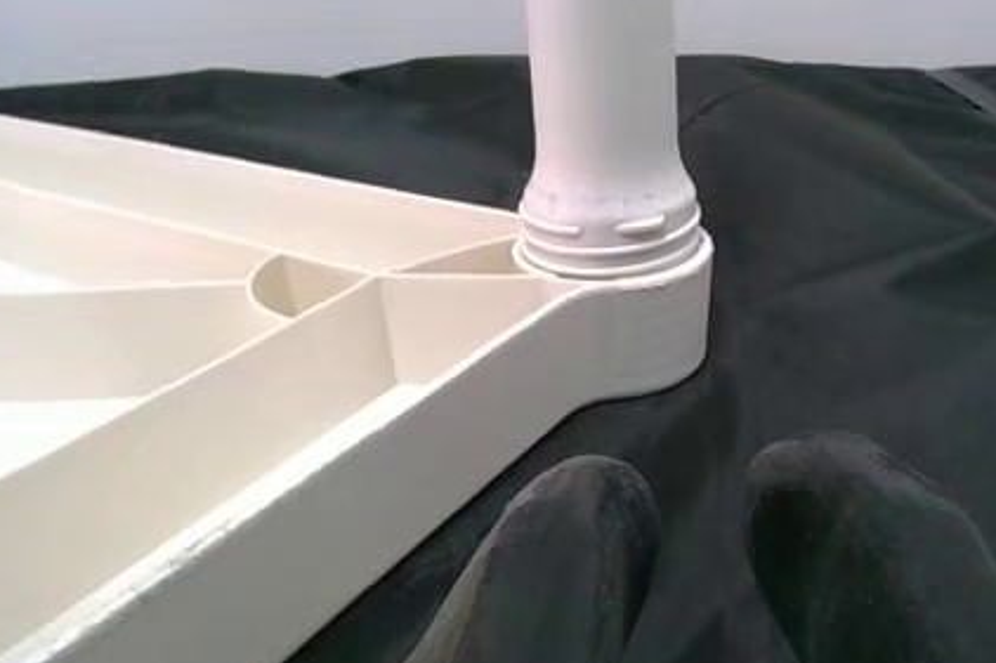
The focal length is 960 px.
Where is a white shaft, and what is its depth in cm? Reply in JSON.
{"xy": [610, 201], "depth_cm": 22.2}
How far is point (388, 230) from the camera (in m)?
0.266
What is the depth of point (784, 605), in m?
0.093
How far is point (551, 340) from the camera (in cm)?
21.0
